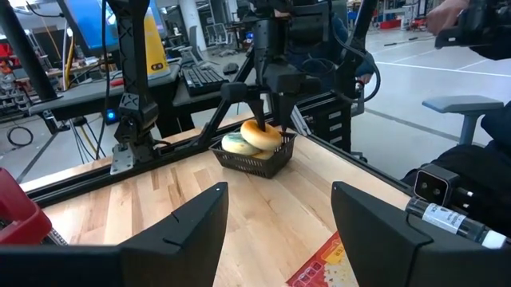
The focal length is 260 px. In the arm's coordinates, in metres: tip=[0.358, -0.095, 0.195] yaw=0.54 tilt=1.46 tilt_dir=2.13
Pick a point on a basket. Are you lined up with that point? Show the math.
Basket: pixel (255, 163)
Spot straight below the gripper: below the image
Gap right in the image ≈ -0.046 m
Gap up in the image ≈ 0.333 m
Image right, in the arm's axes = (cos(yaw), sin(yaw)) = (cos(0.54), sin(0.54)) = (0.858, 0.514)
Image up, in the arm's axes = (-sin(yaw), cos(yaw)) = (-0.514, 0.858)
Move = gap right · image right + gap up · image up = -0.046 · (0.858, 0.514) + 0.333 · (-0.514, 0.858) = (-0.211, 0.262) m
New position = tip + move = (0.358, -0.095) + (-0.211, 0.262) = (0.147, 0.167) m
Length of the move = √((-0.211)² + 0.262²) = 0.336 m
Lined up (within 0.02 m)? 0.336 ≥ 0.02, so no
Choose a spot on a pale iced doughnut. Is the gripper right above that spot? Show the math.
Pale iced doughnut: pixel (234, 143)
Spot straight below the gripper: below the image
Gap right in the image ≈ -0.083 m
Gap up in the image ≈ 0.362 m
Image right, in the arm's axes = (cos(yaw), sin(yaw)) = (cos(0.54), sin(0.54)) = (0.858, 0.514)
Image up, in the arm's axes = (-sin(yaw), cos(yaw)) = (-0.514, 0.858)
Move = gap right · image right + gap up · image up = -0.083 · (0.858, 0.514) + 0.362 · (-0.514, 0.858) = (-0.257, 0.268) m
New position = tip + move = (0.358, -0.095) + (-0.257, 0.268) = (0.101, 0.173) m
Length of the move = √((-0.257)² + 0.268²) = 0.371 m
Lined up (within 0.02 m)? 0.371 ≥ 0.02, so no
